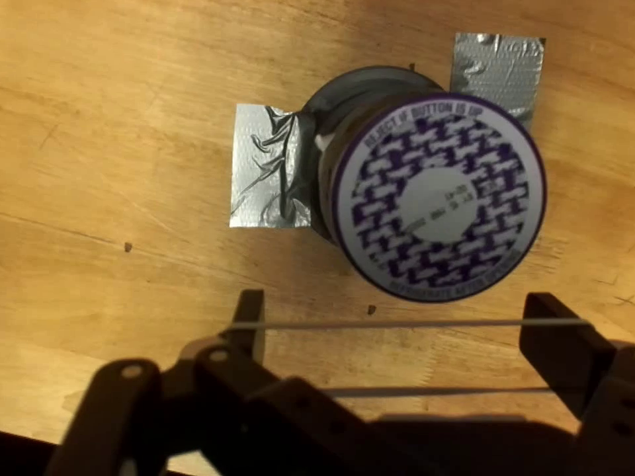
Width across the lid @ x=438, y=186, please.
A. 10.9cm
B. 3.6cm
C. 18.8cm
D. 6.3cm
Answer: D
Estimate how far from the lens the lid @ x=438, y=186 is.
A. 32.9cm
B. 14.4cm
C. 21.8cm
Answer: B
